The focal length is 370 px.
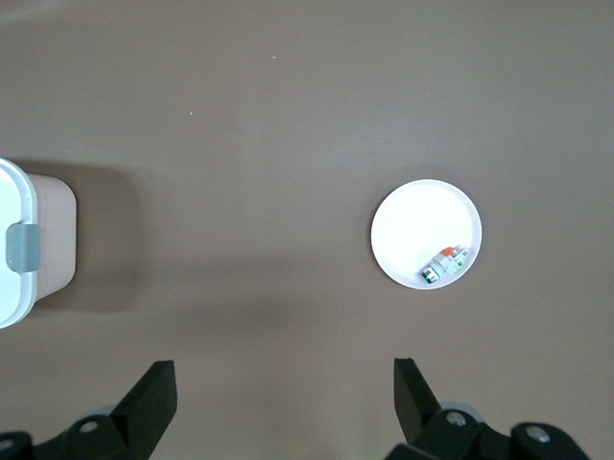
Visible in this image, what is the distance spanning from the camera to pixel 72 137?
0.63 m

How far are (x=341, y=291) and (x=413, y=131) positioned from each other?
299mm

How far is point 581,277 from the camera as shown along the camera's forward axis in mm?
639

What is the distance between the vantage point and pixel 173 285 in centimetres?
65.2

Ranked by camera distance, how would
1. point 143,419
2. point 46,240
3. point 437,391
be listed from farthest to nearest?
point 437,391 > point 46,240 > point 143,419

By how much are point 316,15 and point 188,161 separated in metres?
0.32

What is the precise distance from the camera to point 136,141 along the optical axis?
0.63 metres

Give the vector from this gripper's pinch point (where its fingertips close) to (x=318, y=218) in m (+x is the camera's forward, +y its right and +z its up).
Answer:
(0.473, 0.026, 0.083)

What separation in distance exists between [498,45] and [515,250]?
344 millimetres

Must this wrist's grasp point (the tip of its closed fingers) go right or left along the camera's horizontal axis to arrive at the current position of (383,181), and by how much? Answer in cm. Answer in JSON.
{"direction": "right", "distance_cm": 13.6}

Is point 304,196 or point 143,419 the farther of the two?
point 304,196

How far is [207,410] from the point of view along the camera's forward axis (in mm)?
674

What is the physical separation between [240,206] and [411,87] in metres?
0.35

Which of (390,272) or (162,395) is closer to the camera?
(162,395)

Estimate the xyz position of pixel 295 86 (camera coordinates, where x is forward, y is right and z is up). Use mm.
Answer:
(616, -22, 241)

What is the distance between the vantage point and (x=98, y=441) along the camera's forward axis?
0.10 meters

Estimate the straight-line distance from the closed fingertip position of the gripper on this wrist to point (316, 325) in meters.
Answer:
0.50

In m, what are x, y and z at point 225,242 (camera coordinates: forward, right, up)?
(0.643, -0.144, -0.020)

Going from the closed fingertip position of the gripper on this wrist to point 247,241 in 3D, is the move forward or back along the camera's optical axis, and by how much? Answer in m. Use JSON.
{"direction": "forward", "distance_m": 0.479}

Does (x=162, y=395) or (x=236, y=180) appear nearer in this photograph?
(x=162, y=395)

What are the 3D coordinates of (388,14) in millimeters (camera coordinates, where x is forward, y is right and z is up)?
(602, 129, 355)

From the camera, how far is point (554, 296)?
64.3cm

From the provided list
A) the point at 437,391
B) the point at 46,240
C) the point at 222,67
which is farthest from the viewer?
the point at 437,391

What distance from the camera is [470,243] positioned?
62.7cm

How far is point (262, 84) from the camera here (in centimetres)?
61.6

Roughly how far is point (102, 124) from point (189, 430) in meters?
0.57

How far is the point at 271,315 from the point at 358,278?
6.51 inches
